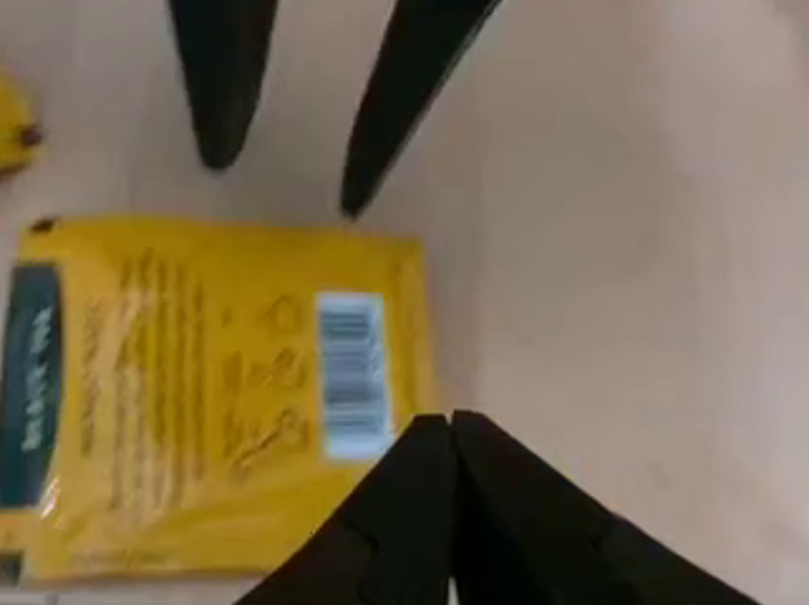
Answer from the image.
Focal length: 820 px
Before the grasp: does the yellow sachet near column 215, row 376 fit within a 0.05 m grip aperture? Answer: No
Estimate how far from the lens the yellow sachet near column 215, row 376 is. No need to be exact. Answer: 14 cm
